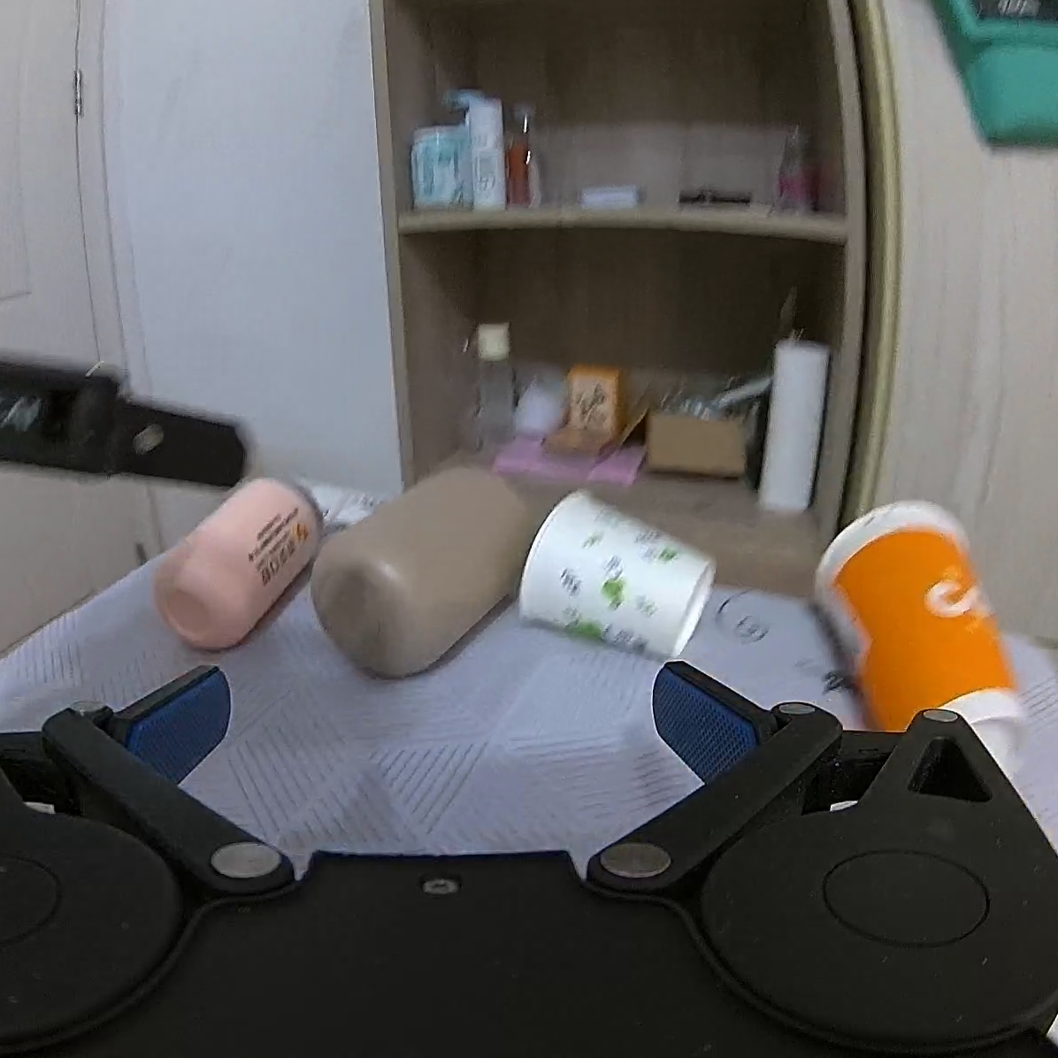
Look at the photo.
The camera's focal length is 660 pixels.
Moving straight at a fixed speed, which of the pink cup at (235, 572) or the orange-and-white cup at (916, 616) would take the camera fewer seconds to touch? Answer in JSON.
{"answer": "the orange-and-white cup"}

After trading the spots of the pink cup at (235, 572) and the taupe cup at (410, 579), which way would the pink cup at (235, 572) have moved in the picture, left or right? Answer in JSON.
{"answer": "right"}

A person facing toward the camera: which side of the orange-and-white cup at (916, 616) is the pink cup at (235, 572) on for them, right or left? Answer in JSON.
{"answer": "right"}

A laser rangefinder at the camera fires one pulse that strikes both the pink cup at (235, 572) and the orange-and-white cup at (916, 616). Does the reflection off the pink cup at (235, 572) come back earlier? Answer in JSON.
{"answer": "no"}

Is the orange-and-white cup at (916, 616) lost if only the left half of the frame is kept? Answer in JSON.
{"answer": "yes"}

